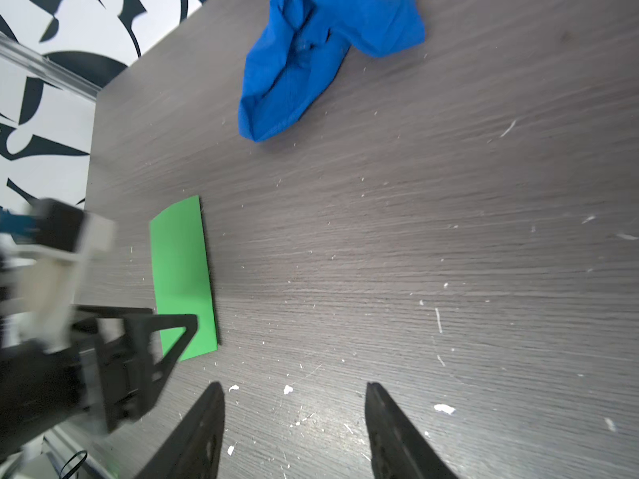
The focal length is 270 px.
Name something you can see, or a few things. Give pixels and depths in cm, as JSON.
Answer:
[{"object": "blue cloth", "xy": [313, 62], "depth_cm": 26.2}]

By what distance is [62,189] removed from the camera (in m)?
0.587

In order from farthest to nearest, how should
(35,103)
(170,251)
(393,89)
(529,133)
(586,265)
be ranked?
(35,103) → (170,251) → (393,89) → (529,133) → (586,265)

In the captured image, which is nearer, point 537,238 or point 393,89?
point 537,238

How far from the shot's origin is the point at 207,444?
7.5cm

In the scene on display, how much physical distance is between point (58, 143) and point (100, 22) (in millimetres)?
283

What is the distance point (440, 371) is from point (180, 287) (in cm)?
32.3

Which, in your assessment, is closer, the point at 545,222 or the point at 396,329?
the point at 545,222

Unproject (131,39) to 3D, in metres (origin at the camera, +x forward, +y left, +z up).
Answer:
(0.521, 0.388, 0.386)

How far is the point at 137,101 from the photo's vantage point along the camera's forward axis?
50.0 centimetres

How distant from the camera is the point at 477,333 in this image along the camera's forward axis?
193 mm

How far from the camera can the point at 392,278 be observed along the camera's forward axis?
0.224 m

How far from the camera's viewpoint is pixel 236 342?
297 millimetres

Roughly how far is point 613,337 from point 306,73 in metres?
0.292

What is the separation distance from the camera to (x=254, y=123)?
279 mm

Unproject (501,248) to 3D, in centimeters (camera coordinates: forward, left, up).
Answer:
(19.3, -12.1, -0.6)

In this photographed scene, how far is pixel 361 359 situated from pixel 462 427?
77mm

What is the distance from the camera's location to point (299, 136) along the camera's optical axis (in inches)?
11.36
